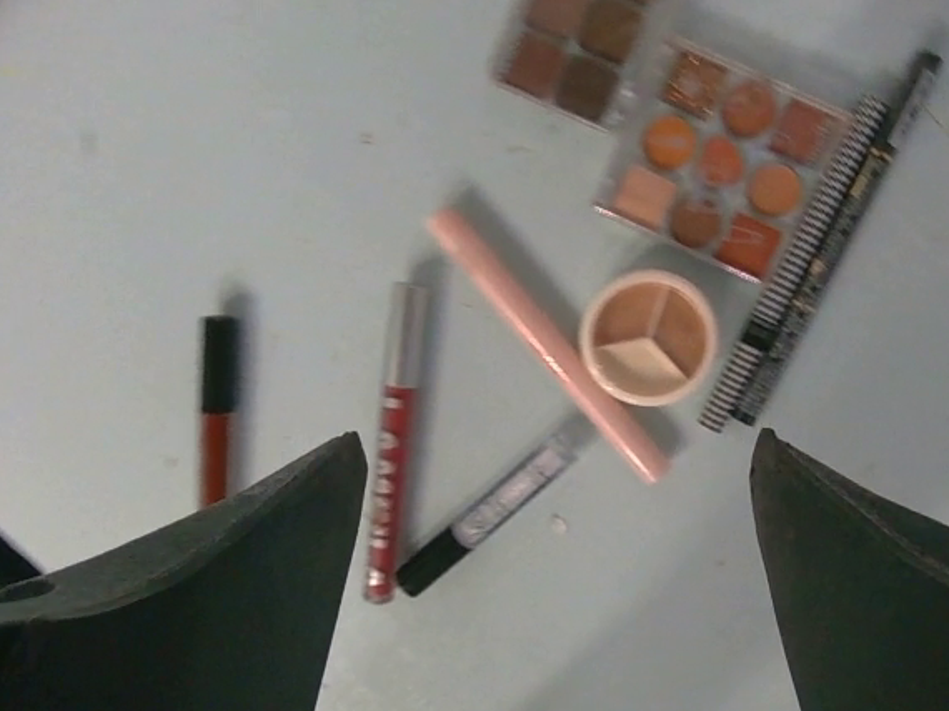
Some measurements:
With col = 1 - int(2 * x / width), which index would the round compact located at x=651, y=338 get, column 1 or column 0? column 0
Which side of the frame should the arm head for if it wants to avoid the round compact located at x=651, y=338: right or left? left
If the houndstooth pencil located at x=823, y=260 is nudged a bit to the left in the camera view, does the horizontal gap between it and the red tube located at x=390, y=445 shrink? yes
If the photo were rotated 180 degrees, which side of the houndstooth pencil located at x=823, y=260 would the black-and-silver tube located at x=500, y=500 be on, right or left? right
